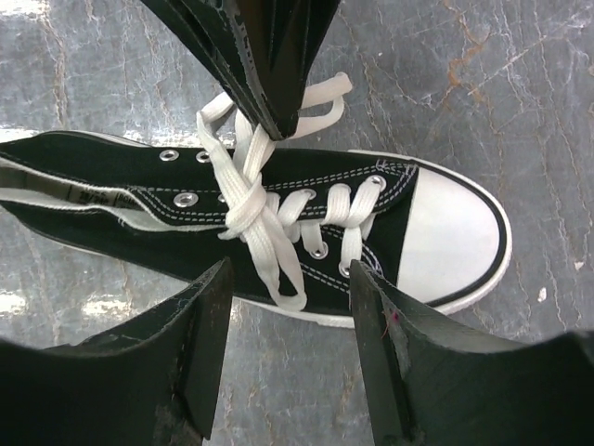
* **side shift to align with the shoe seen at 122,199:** left: 2.9 inches
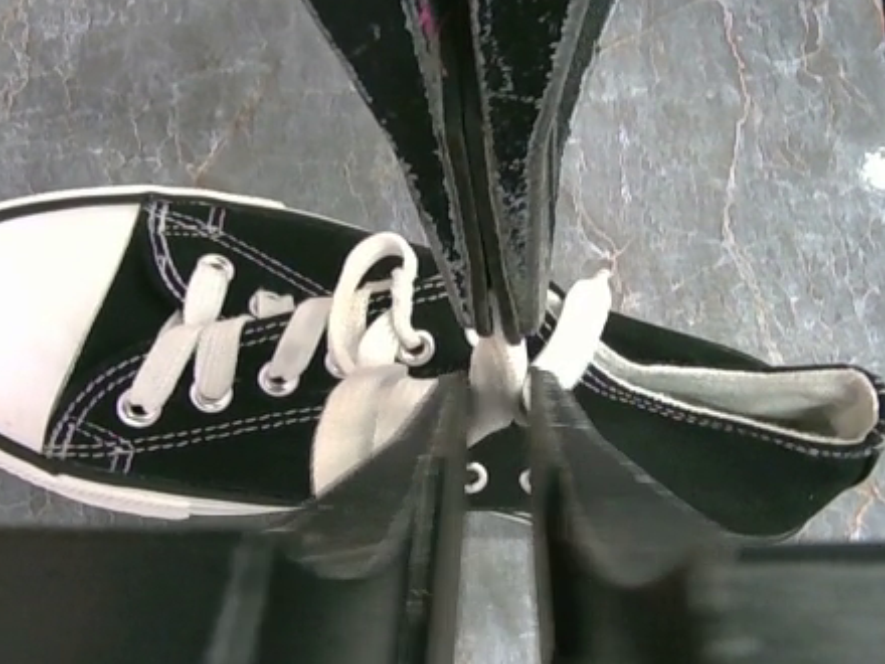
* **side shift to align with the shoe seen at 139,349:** left: 3.4 inches
